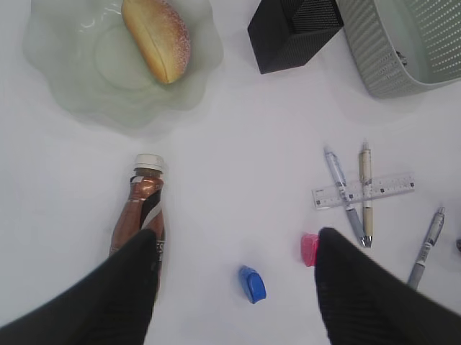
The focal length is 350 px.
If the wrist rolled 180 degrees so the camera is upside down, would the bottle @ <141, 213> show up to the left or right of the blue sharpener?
right
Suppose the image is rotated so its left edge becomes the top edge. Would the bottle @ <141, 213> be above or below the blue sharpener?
above
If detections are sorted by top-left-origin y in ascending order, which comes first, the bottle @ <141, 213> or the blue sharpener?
the bottle
